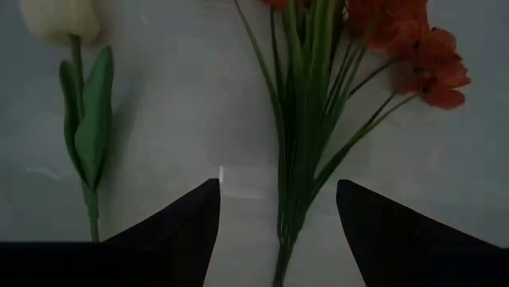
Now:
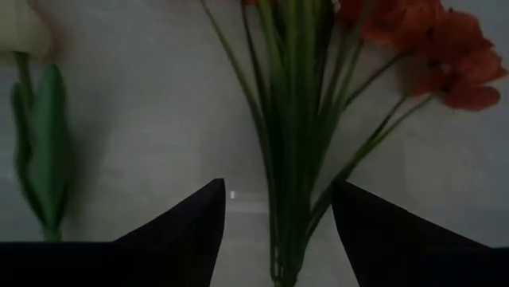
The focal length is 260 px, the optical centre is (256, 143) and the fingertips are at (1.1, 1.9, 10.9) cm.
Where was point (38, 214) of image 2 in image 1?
[81, 174]
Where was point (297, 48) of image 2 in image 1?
[316, 51]
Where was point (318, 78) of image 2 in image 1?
[328, 74]
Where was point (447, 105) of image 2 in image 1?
[425, 103]
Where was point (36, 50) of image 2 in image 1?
[88, 34]
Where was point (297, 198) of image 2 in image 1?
[305, 165]
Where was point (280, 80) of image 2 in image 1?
[299, 75]
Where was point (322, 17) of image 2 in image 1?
[335, 26]
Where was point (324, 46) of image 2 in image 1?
[334, 49]
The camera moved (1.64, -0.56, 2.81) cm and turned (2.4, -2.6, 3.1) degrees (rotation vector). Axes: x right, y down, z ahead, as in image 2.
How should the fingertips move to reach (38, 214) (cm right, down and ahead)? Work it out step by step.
In image 1: (81, 174)
Lens distortion: small
Corrected for the turn = (81, 174) rotated by (-2.4, 2.6, -3.1) degrees = (99, 193)
Disparity in x = 99 - 38 = 61 px
Pixels from centre = 99 - 256 = -157 px
Depth = (focal length * move right - pixels from centre * move ahead) / disparity = (260 * 1.64 - (-157) * 2.81) / 61 = (426.4 - (-441.17)) / 61 = 867.57 / 61 = 14.2 cm
Right of the camera: about -12.1 cm
Down from the camera: about 3.9 cm
From the fingertips = (right, down, depth) - fingertips = (-12.1, 3.9, 14.2) - (1.1, 1.9, 10.9) = (-13.2, 2.0, 3.3) cm
Would closing now pinch that exact spot? no
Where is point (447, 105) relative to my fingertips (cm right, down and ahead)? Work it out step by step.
In image 1: (425, 103)
Lens distortion: small
Corrected for the turn = (425, 103) rotated by (-2.4, 2.6, -3.1) degrees = (439, 103)
Disparity in x = 439 - 447 = -8 px, too small to triangulate
Depth by eye: about 12.4 cm
Right of the camera = (x - centre x) * depth / focal length = (447 - 256) * 12.4 / 260 = 9.1 cm
Down from the camera = (y - centre y) * depth / focal length = (105 - 143) * 12.4 / 260 = -1.8 cm
From the fingertips = (right, down, depth) - fingertips = (9.1, -1.8, 12.4) - (1.1, 1.9, 10.9) = (8.0, -3.7, 1.5) cm
Would closing now pinch that exact spot? no
